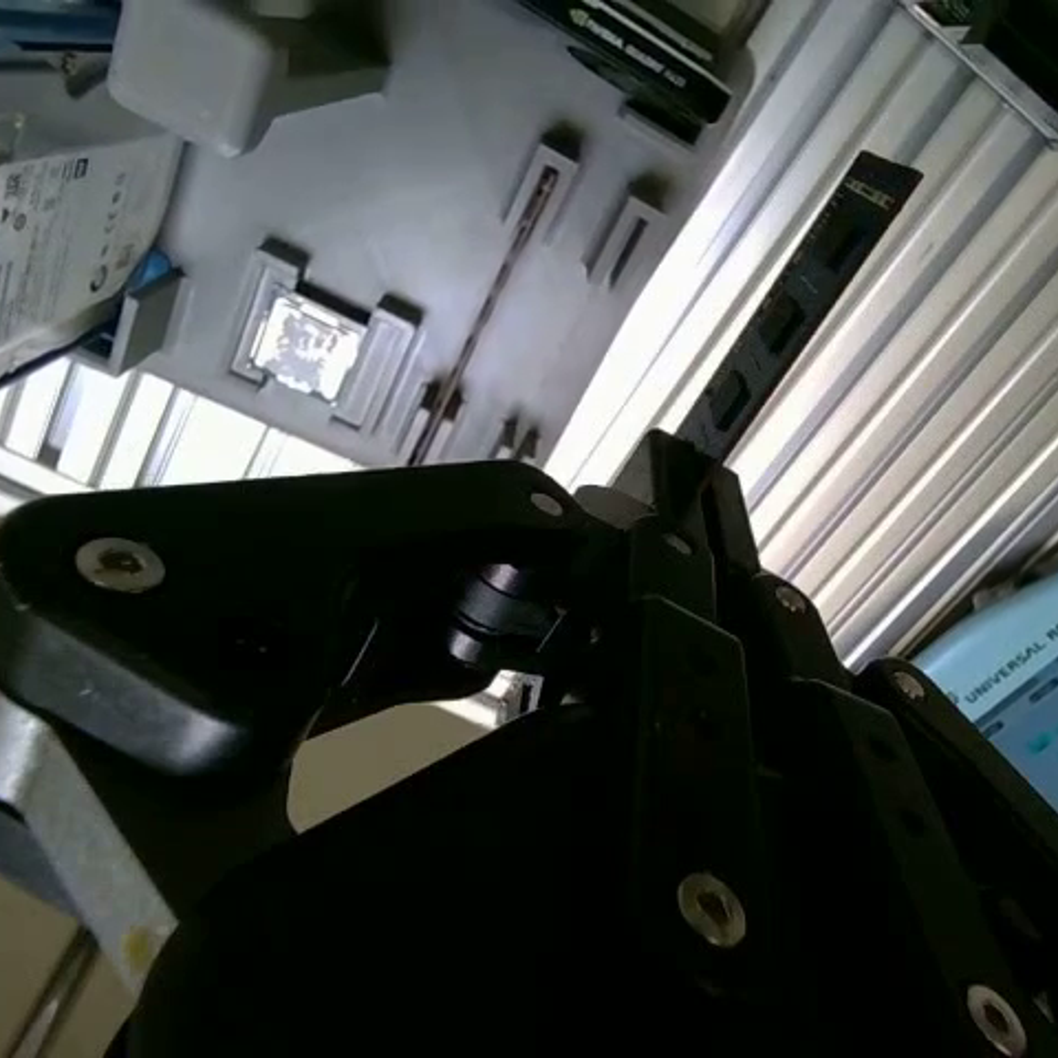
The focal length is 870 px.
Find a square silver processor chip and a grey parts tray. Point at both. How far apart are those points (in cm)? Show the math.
Square silver processor chip: at (305, 342), depth ≈ 33.7 cm
Grey parts tray: at (380, 208), depth ≈ 32.4 cm
Offset across the image ≈ 5.8 cm
Depth offset = 33.7 - 32.4 = 1.3 cm
Straight-line distance = √(offset across the image² + depth offset²) = √(5.8² + 1.3²) = 5.9 cm
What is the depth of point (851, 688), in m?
0.117
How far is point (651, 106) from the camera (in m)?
0.282
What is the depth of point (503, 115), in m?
0.311
